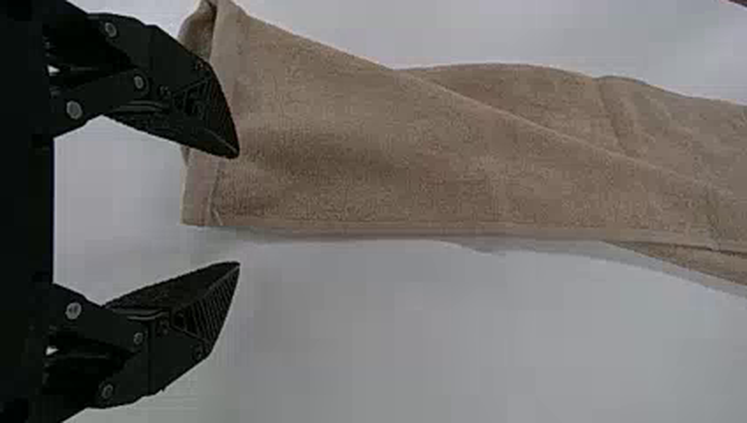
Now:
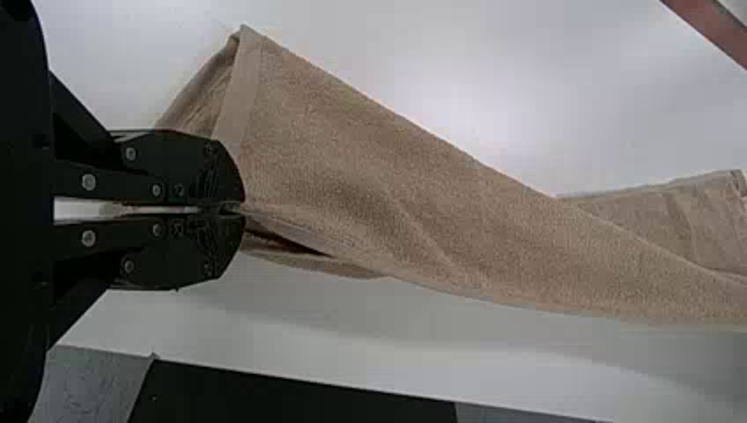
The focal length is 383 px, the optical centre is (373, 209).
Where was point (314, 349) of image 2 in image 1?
out of view
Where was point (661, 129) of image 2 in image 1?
out of view
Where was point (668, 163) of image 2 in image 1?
out of view
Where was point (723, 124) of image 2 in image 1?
out of view
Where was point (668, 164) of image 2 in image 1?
out of view
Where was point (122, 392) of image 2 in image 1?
out of view
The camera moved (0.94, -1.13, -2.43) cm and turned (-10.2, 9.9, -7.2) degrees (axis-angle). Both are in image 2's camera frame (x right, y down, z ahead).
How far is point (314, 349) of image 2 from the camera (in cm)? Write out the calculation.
Same point in image 1: out of view, so can't triangulate
Estimated depth: about 26.1 cm
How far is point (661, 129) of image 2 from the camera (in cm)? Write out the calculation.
Same point in image 1: out of view, so can't triangulate
Estimated depth: about 51.1 cm
